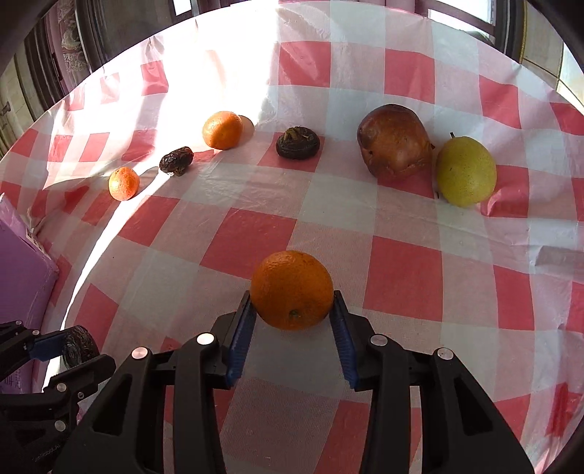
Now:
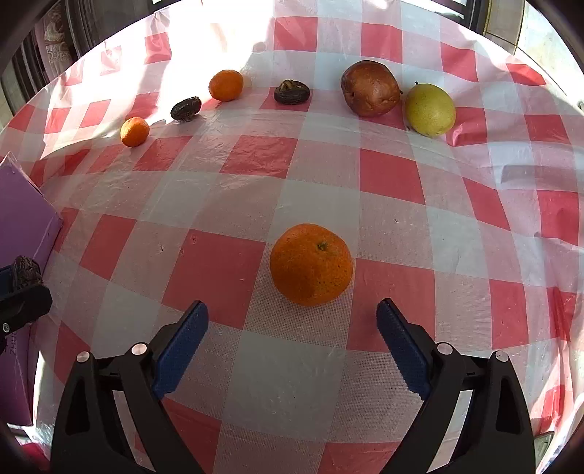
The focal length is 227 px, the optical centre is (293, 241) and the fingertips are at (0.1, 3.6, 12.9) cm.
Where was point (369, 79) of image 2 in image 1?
[393, 135]
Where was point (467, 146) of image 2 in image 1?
[503, 218]
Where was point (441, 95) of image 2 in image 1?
[482, 155]
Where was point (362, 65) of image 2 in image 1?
[385, 113]
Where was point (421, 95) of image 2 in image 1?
[457, 157]
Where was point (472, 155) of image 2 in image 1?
[508, 230]
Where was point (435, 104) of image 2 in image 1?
[475, 171]
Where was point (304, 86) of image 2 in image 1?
[312, 135]
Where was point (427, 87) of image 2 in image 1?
[464, 143]
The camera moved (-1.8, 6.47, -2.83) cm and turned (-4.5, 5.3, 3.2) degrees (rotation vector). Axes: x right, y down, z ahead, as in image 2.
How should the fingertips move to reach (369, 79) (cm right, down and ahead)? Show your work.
Match in image 1: (393, 135)
Lens distortion: too large to triangulate
Depth by eye ~ 16.7 cm
Right of the camera ~ 7.2 cm
Down from the camera ~ -15.5 cm
Offset = (right, down, depth) - fingertips = (7.2, -15.5, 16.7) - (0.1, 3.6, 12.9) = (7.1, -19.1, 3.8) cm
Is that point where the fingertips would close? no
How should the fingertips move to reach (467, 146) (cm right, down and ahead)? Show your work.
Match in image 1: (503, 218)
Lens distortion: too large to triangulate
Depth by eye ~ 18.4 cm
Right of the camera ~ 19.8 cm
Down from the camera ~ -10.9 cm
Offset = (right, down, depth) - fingertips = (19.8, -10.9, 18.4) - (0.1, 3.6, 12.9) = (19.7, -14.5, 5.5) cm
Is that point where the fingertips would close? no
